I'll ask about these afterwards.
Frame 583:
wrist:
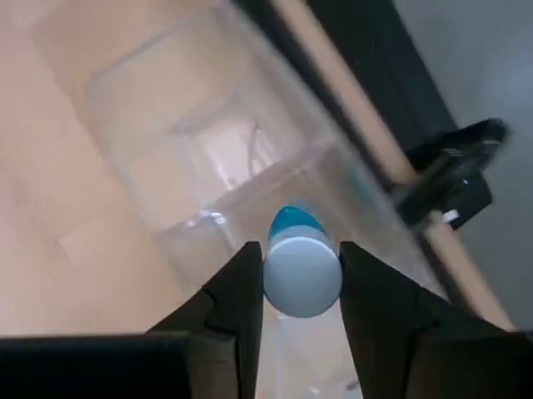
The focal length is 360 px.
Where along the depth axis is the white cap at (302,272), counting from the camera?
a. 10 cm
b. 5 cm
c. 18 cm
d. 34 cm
a
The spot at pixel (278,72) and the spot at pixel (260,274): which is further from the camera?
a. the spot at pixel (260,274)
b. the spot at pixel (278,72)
b
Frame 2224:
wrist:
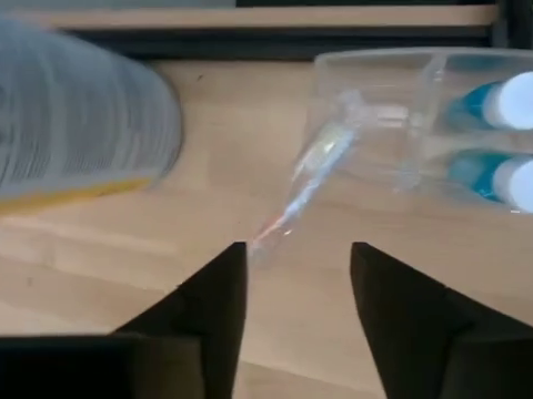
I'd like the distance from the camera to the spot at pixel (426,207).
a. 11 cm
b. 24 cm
b
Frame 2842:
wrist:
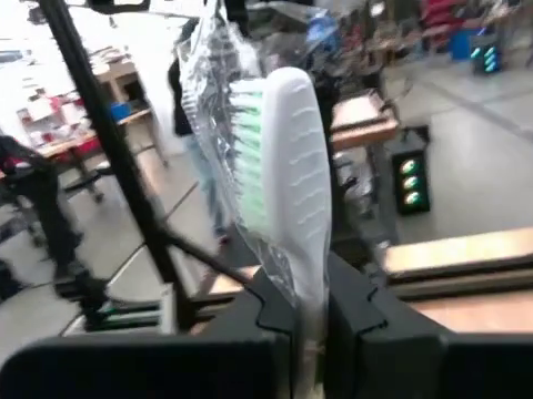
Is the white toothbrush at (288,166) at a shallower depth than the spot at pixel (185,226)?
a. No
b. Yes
b
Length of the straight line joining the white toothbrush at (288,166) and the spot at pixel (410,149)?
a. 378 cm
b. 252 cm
b
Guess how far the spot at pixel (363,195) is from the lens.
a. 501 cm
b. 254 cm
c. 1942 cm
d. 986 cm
b
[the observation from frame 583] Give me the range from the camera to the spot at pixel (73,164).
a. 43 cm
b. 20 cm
b
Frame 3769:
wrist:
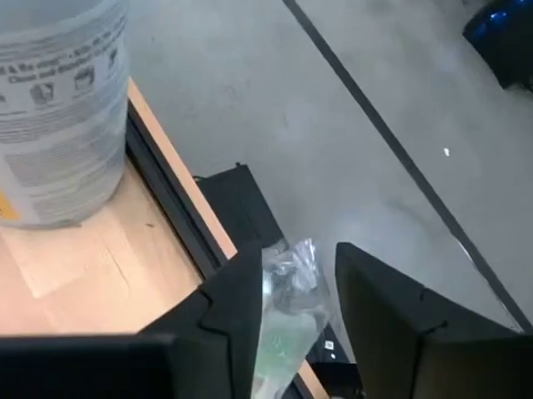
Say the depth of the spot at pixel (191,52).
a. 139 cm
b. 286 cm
a
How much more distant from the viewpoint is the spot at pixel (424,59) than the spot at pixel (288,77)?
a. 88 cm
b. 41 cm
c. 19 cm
b
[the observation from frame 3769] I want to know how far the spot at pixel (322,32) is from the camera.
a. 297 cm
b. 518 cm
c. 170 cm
c
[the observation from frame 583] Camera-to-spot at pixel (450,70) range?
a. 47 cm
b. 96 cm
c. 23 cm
b
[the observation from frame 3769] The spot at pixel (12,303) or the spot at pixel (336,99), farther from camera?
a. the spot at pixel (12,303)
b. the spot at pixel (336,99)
b
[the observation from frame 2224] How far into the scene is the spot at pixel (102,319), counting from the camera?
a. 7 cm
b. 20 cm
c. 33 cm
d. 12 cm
c
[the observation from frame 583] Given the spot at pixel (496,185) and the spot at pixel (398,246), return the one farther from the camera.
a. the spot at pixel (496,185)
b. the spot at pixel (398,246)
a
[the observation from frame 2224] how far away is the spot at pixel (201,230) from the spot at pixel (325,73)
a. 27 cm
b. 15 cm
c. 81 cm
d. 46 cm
b
